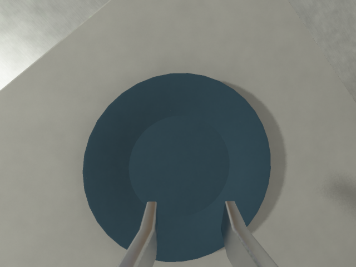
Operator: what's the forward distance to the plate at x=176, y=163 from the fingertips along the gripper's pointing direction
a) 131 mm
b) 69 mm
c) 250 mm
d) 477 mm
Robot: a)
